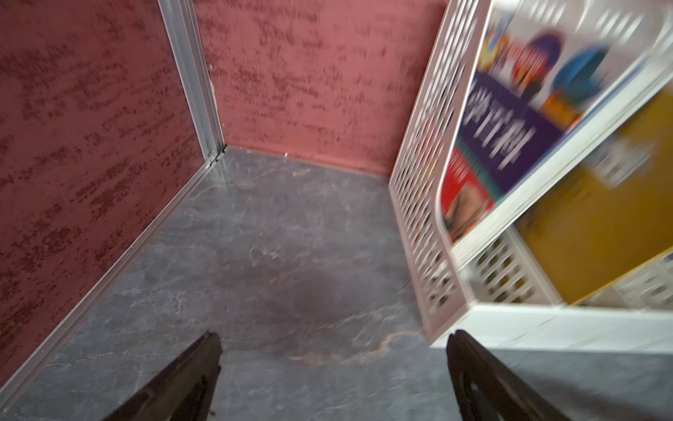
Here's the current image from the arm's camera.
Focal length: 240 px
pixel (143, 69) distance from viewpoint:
0.325 m
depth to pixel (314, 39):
0.354 m
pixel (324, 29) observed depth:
0.344 m
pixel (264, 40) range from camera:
0.368 m
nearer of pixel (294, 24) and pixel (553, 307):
pixel (553, 307)
